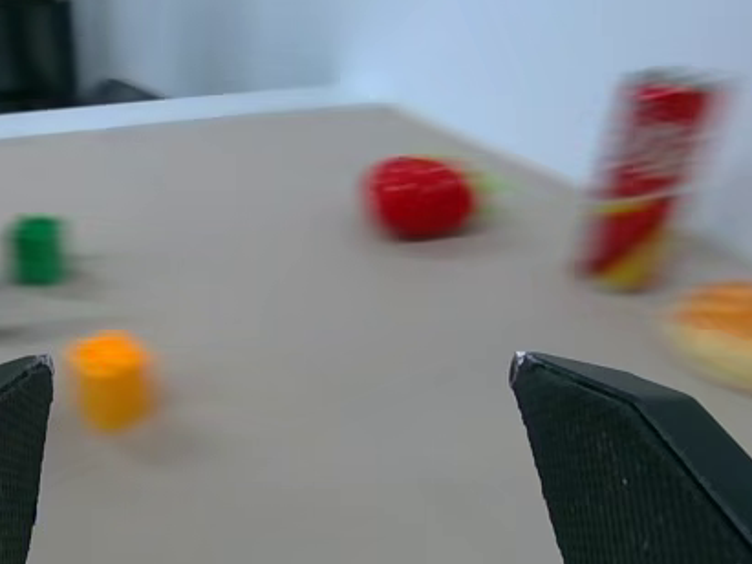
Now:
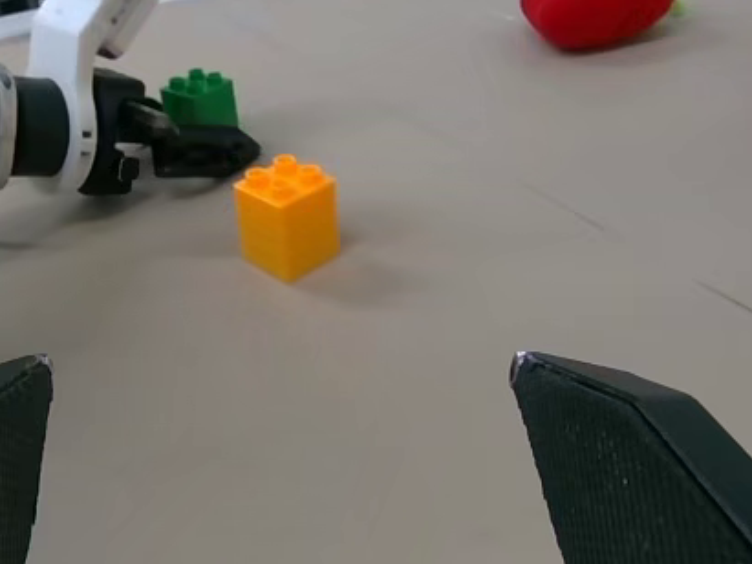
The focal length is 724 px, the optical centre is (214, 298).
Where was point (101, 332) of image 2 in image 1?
out of view
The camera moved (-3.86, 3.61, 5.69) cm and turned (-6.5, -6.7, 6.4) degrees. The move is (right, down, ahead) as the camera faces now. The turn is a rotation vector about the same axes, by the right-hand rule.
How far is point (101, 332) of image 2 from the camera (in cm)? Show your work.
In image 1: out of view, so can't triangulate
Depth ≈ 29.6 cm
